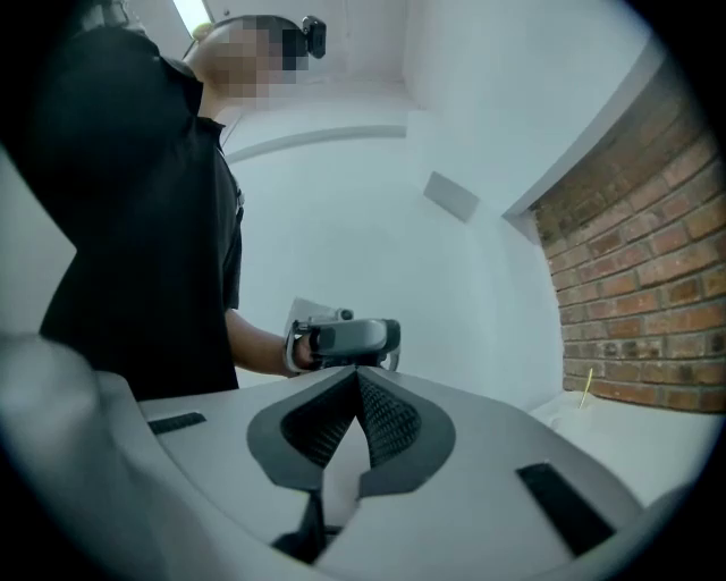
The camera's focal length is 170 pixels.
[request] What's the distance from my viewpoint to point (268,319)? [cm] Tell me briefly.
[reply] Relative to the camera, point (268,319) sits at a depth of 60 cm.
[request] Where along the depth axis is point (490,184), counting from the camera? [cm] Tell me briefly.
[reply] In camera coordinates, point (490,184) has a depth of 51 cm.
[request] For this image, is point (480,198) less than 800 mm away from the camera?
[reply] yes
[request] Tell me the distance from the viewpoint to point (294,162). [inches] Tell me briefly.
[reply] Point (294,162) is at a depth of 32 in.
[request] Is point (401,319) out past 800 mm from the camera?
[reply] no
